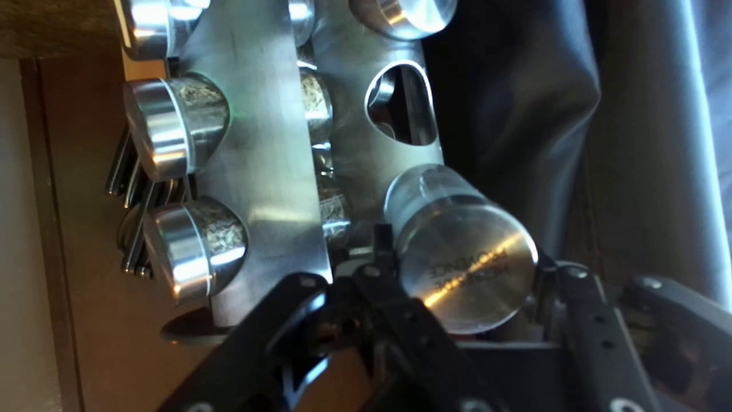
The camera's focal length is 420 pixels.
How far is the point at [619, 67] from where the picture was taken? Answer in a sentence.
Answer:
The z-distance from the camera to the point at [619, 67] is 252mm.
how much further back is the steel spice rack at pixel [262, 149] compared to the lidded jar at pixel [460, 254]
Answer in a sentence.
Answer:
The steel spice rack at pixel [262, 149] is farther from the camera than the lidded jar at pixel [460, 254] by 46mm.
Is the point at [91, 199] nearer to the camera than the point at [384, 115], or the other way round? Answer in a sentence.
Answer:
In the depth comparison of the point at [384, 115] and the point at [91, 199], the closer one is the point at [384, 115].
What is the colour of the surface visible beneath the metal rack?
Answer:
Brown.
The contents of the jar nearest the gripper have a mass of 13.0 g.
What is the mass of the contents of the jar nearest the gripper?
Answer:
The contents have a mass of 13.0 g.
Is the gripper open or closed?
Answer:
Open, with its fingers apart.
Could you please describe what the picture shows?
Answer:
The picture shows a metal spice rack holding glass jars with shiny metal lids, with a black gripper positioned around one of the jars and dark, smooth material to the right.
